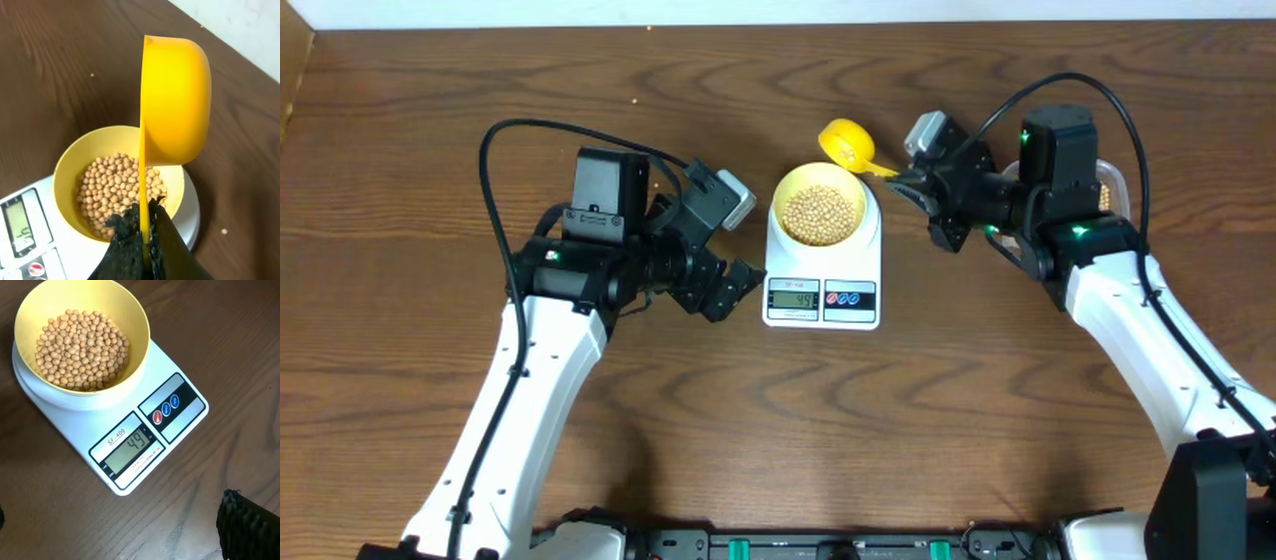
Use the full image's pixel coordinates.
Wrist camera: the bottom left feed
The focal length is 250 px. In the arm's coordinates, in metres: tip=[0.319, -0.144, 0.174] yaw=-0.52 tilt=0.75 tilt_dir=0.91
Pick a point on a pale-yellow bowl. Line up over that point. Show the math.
Pale-yellow bowl: pixel (81, 337)
Going straight down, the gripper lands at: (86, 500)
Offset right in the picture: about -0.014 m
Offset up in the picture: about 0.158 m
Picture right, in the arm's axes = (cos(yaw), sin(yaw)) = (cos(-0.52), sin(-0.52)) = (0.868, -0.497)
Picture up, in the arm's axes = (-sin(yaw), cos(yaw)) = (0.497, 0.868)
Move = offset right * picture right + offset up * picture up = -0.014 * (0.868, -0.497) + 0.158 * (0.497, 0.868) = (0.066, 0.144) m
Goal = tip + move = (0.319, -0.144) + (0.066, 0.144) = (0.385, 0.000) m
Distance to move = sqrt(0.066^2 + 0.144^2) = 0.158 m
Lined up to begin with (within 0.02 m)? 0.158 >= 0.02, so no
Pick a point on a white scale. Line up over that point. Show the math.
White scale: pixel (173, 428)
Going straight down, the gripper lands at: (86, 500)
Offset right in the picture: about 0.092 m
Offset up in the picture: about 0.078 m
Picture right, in the arm's axes = (cos(yaw), sin(yaw)) = (cos(-0.52), sin(-0.52)) = (0.868, -0.497)
Picture up, in the arm's axes = (-sin(yaw), cos(yaw)) = (0.497, 0.868)
Move = offset right * picture right + offset up * picture up = 0.092 * (0.868, -0.497) + 0.078 * (0.497, 0.868) = (0.119, 0.022) m
Goal = tip + move = (0.319, -0.144) + (0.119, 0.022) = (0.438, -0.122) m
Distance to move = sqrt(0.119^2 + 0.022^2) = 0.121 m
Lined up to begin with (within 0.02 m)? 0.121 >= 0.02, so no
